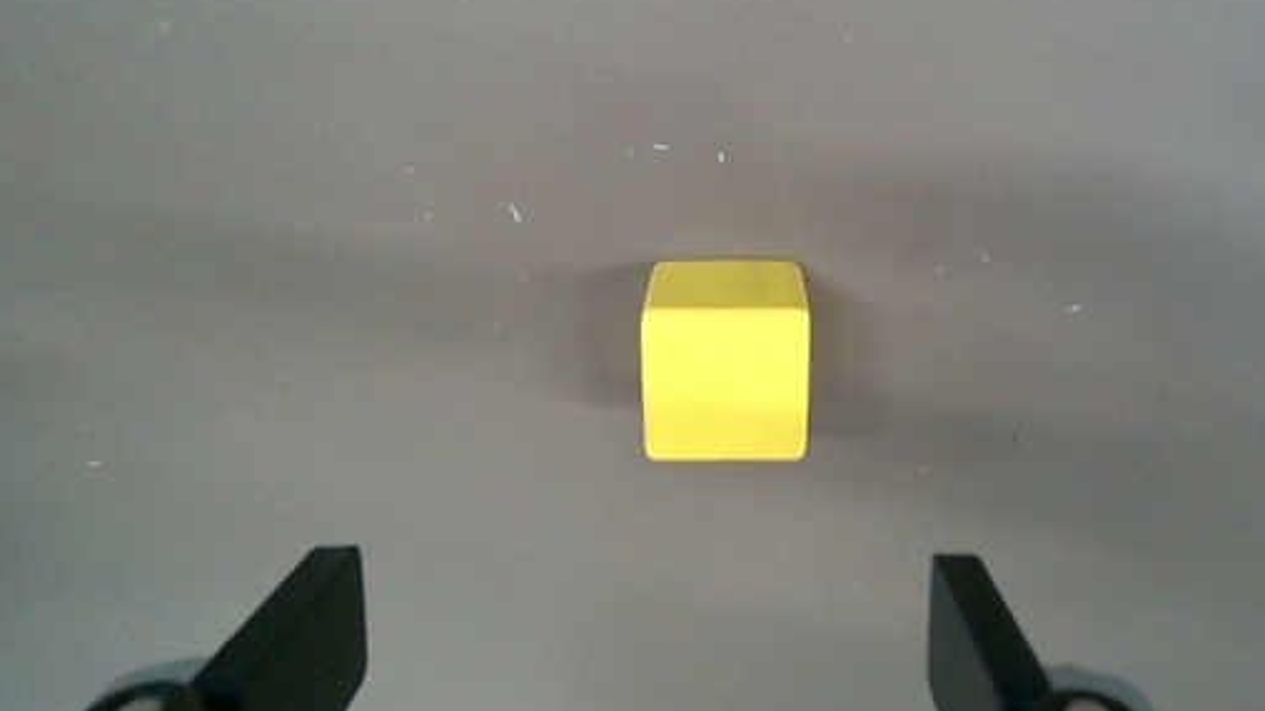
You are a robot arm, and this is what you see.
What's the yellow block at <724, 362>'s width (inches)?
2.0 in.
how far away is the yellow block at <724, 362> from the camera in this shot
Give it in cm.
28.8 cm.
